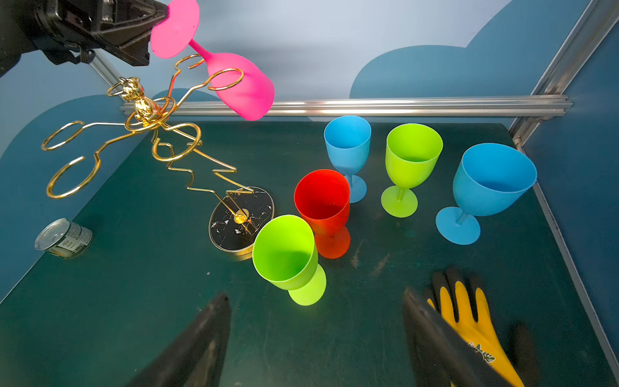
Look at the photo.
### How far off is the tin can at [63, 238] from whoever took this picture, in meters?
0.507 meters.

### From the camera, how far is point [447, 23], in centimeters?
44.4 centimeters.

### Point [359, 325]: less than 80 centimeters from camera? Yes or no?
Yes.

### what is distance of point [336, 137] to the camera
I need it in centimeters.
43.0 centimeters.

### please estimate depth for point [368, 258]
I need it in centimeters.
41.4 centimeters.

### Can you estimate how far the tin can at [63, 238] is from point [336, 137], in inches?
26.3 inches.

